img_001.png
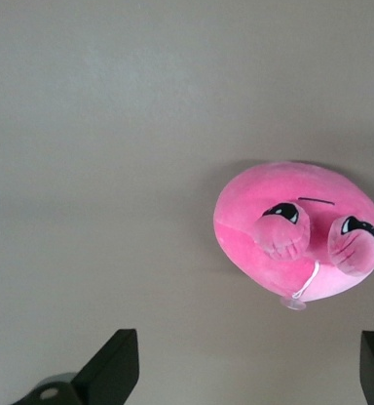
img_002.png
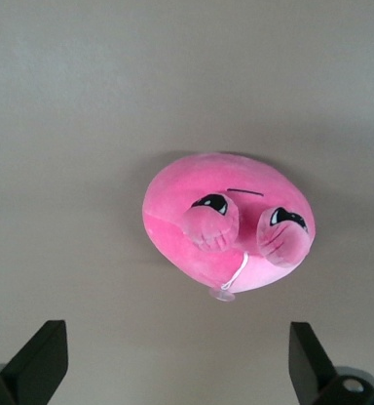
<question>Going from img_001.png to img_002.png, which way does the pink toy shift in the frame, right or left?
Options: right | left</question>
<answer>left</answer>
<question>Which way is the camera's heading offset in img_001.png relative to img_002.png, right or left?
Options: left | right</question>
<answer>left</answer>
